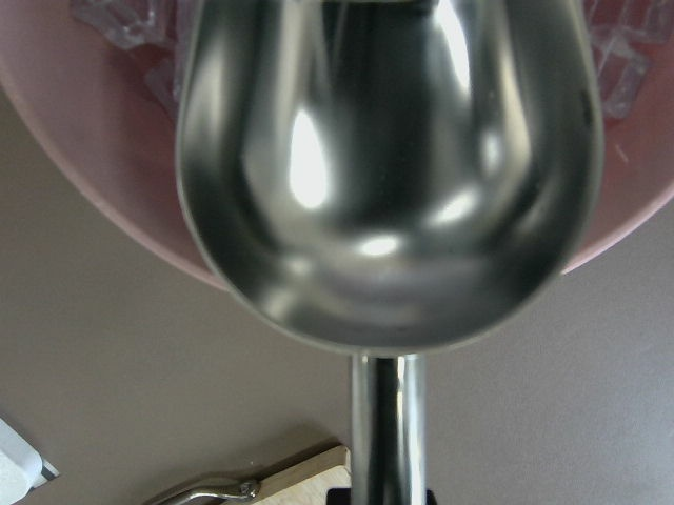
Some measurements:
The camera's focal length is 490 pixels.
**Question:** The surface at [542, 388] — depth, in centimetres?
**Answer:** I'd say 27.0 centimetres.

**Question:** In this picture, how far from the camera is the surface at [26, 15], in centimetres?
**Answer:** About 12.9 centimetres.

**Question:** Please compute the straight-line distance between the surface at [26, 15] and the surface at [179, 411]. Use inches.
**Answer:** They're about 8.7 inches apart.

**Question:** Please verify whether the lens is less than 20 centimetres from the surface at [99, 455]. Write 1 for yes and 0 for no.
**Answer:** 0

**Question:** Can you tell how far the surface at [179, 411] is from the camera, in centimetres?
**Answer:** Roughly 28.4 centimetres.

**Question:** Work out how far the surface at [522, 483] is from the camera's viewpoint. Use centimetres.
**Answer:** The surface at [522, 483] sits about 29.8 centimetres away.

